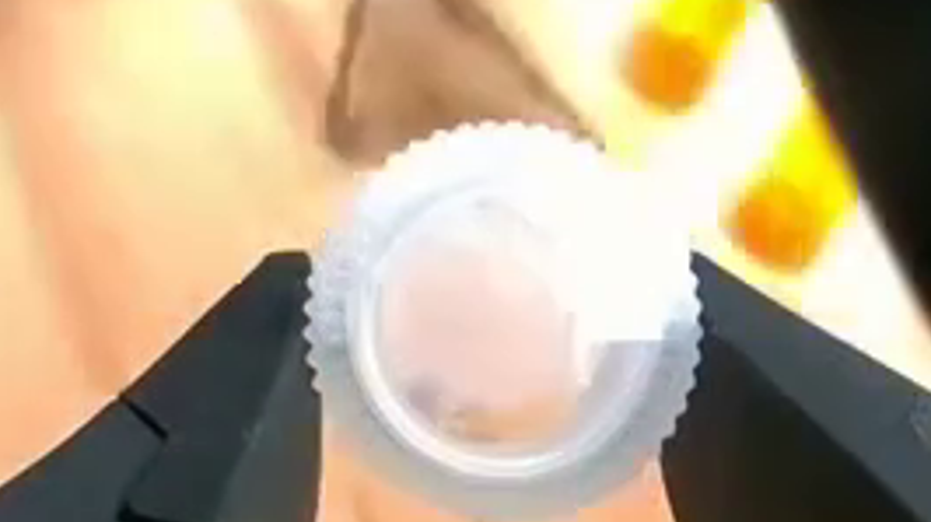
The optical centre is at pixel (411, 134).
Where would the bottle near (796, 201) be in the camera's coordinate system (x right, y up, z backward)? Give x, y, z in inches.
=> (4.9, -0.9, -14.0)
